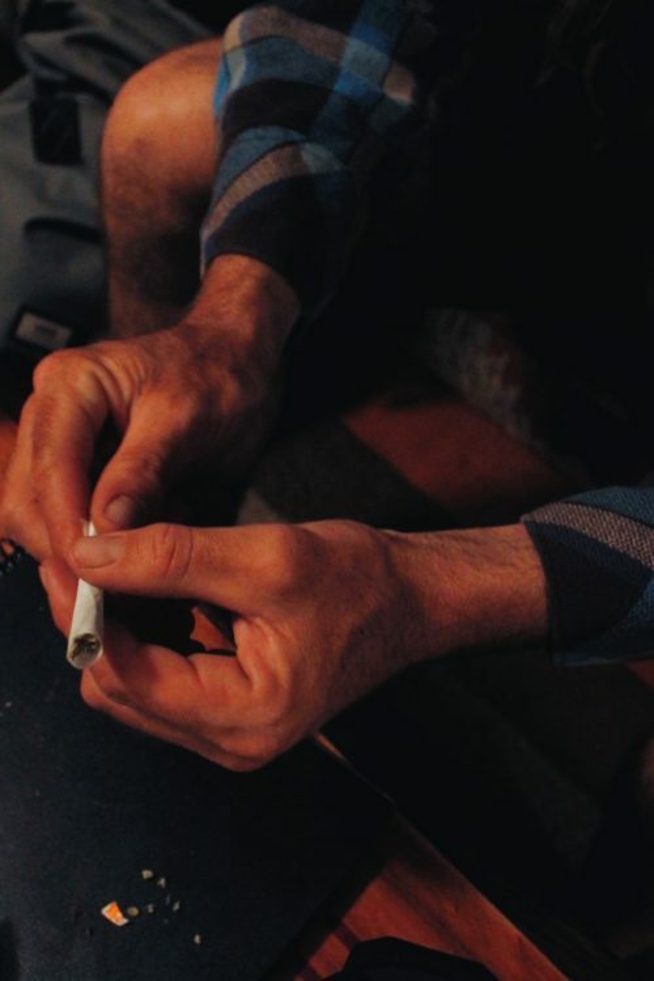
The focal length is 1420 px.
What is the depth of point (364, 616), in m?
0.512
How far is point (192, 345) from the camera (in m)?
0.603
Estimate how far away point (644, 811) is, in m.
0.684
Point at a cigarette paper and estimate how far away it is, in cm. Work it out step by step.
Position in the image: (86, 623)
Endpoints: (81, 670), (92, 523)
Size in the image = √((92 − 81)² + (670 − 523)²) = 147 px
Actual size ≈ 5.0 cm
Depth = focal length × actual size / size in the image = 1420 × 5.0 / 147 = 48.3 cm
